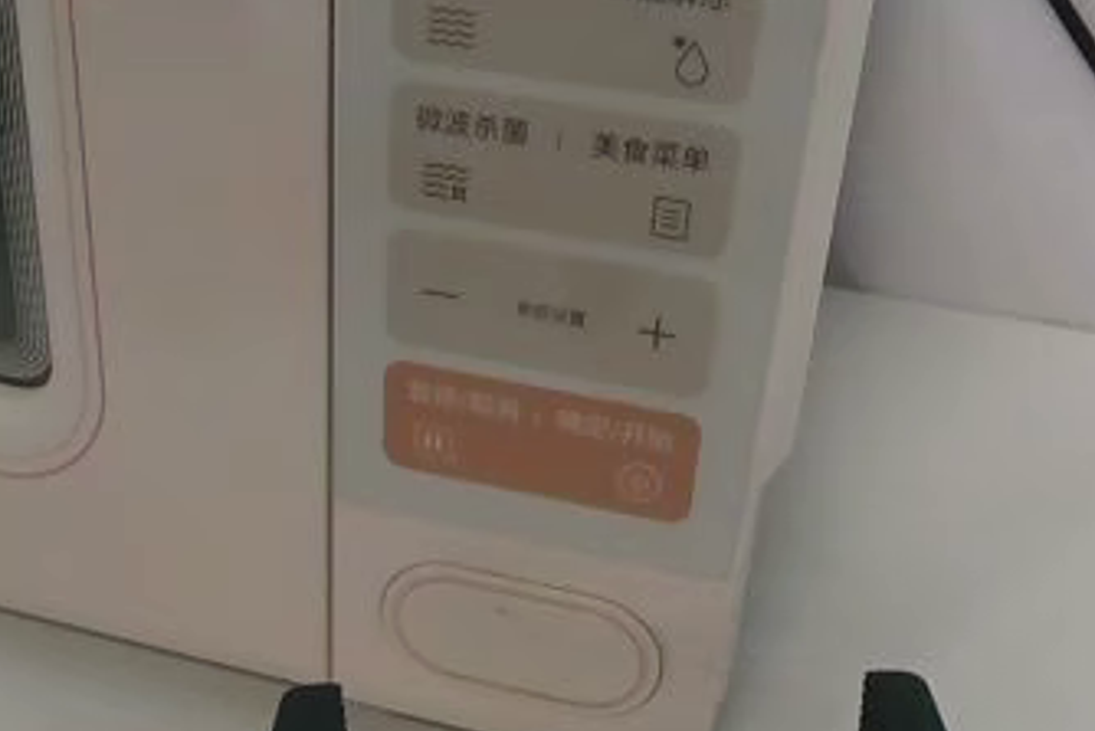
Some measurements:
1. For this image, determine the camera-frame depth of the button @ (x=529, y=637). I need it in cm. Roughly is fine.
It's 25cm away.
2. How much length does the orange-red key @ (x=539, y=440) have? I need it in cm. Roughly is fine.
close to 6cm
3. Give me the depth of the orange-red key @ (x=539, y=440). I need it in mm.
Roughly 231mm.
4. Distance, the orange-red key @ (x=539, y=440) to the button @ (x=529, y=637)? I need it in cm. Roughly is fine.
It comes to 5cm.
